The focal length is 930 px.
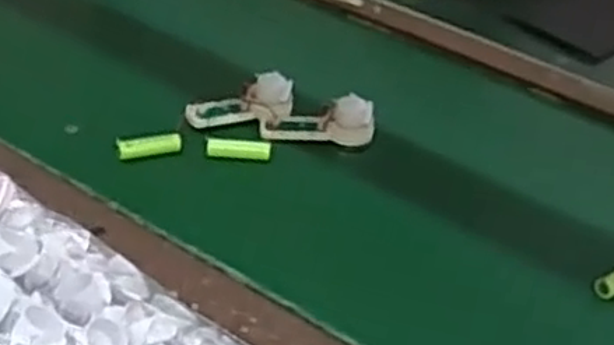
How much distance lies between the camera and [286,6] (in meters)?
0.995

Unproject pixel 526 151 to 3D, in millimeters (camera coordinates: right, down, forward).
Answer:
(203, -19, 885)

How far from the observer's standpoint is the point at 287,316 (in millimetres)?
604

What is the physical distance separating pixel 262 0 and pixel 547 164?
0.348 metres

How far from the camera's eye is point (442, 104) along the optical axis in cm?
92.5

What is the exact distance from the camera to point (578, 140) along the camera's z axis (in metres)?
0.871

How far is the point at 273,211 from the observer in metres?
0.722

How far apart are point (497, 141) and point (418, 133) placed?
7.5 centimetres

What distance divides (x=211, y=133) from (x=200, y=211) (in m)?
0.071

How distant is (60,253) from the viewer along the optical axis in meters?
0.531

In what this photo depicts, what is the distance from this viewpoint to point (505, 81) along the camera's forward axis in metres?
0.917

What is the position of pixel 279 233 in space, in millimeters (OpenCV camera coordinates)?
(-22, 48, 719)

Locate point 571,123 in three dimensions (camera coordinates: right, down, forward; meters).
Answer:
(0.242, -0.045, 0.880)

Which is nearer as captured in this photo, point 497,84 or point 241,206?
point 241,206

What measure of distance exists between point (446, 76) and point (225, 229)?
324mm

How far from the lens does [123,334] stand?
48.1 centimetres

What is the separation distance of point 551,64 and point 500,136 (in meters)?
0.087

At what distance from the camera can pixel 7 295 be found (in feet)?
1.553

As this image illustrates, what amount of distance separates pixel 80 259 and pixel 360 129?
30.7 cm
